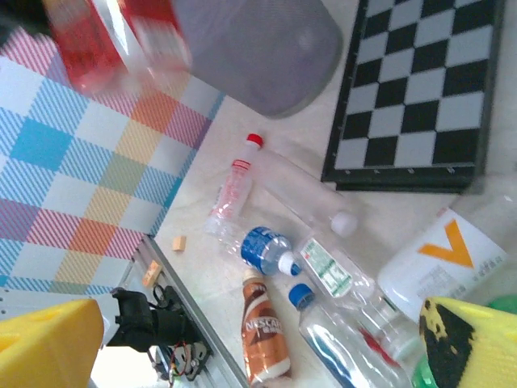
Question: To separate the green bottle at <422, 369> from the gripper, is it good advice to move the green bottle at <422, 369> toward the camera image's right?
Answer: yes

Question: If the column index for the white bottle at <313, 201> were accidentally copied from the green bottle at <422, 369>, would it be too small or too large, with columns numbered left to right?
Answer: too large

